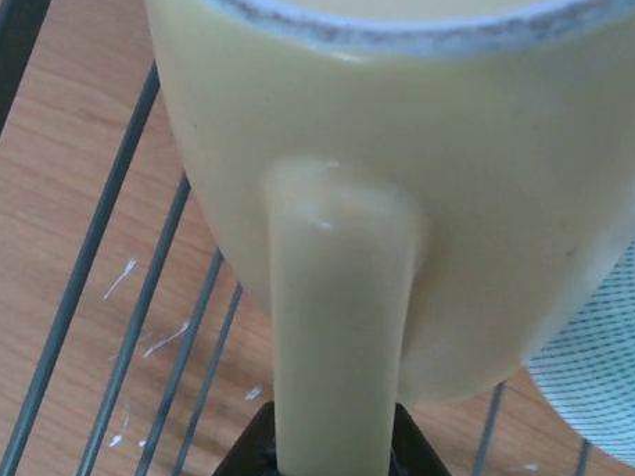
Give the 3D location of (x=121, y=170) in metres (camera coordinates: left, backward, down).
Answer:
(0.076, -0.211, -0.026)

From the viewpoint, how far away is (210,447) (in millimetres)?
195

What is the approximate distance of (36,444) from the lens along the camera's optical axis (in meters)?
0.202

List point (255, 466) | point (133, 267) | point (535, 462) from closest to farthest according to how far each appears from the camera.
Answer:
point (255, 466) → point (535, 462) → point (133, 267)

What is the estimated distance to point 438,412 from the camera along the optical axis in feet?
0.621

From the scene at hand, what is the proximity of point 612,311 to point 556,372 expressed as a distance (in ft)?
0.095

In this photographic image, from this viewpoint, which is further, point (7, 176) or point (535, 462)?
point (7, 176)

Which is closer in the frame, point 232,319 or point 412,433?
point 412,433

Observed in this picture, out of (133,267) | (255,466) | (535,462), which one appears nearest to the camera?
(255,466)

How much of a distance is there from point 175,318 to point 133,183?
5.5 centimetres

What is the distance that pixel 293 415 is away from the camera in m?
0.069

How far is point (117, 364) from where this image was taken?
0.656 ft

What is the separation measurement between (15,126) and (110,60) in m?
0.047

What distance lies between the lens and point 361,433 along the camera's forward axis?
6.9cm

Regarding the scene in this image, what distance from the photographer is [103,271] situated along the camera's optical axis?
0.208 metres

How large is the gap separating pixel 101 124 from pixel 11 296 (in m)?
0.075

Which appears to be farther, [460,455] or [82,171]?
[82,171]

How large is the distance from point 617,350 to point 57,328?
0.614ft

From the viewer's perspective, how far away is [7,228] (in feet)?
0.702

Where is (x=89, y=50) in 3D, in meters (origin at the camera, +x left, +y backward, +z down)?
(0.093, -0.221, -0.076)

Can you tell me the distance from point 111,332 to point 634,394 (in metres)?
0.172

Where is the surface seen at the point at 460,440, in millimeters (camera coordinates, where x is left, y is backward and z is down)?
(-50, -188, 71)

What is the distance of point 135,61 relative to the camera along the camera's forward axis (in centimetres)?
21.8
